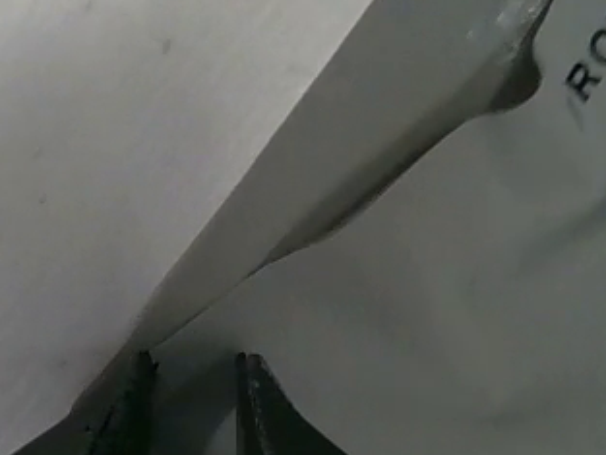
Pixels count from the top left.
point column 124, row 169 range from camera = 13.9 centimetres
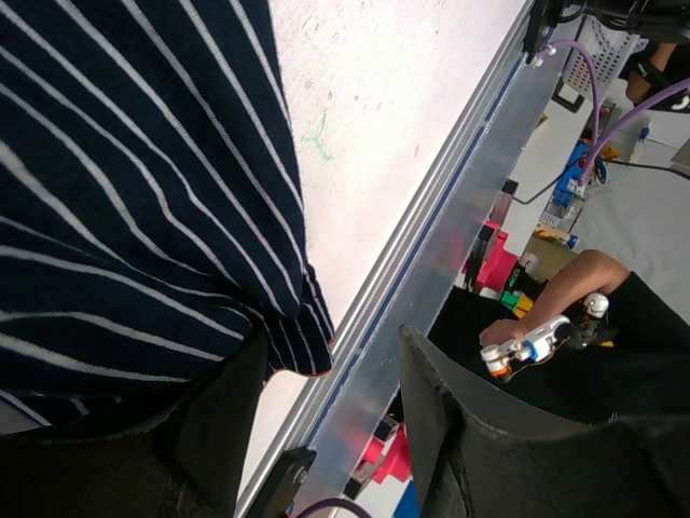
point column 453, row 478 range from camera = 7.7 centimetres
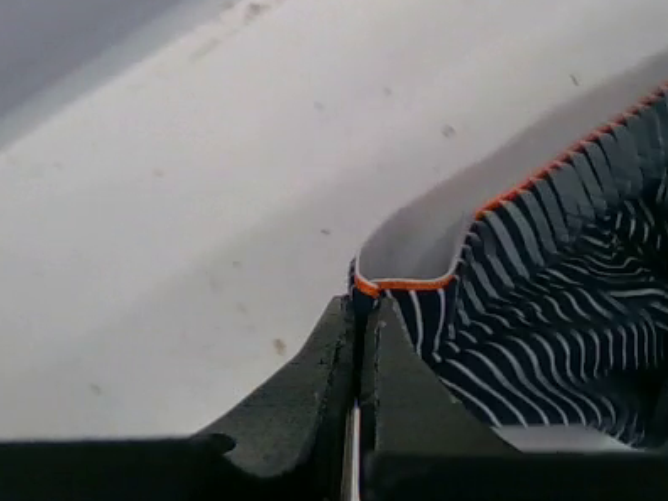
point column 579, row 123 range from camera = 38.9 centimetres
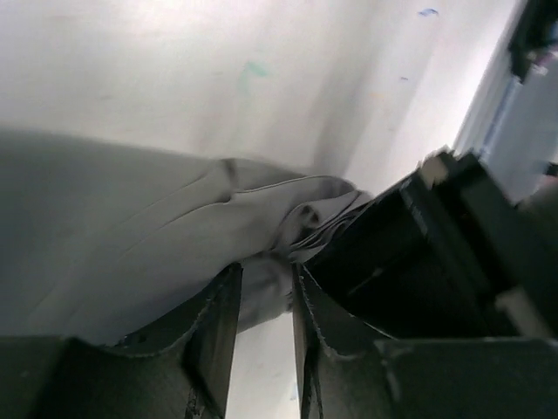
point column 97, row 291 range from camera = 11.1 centimetres
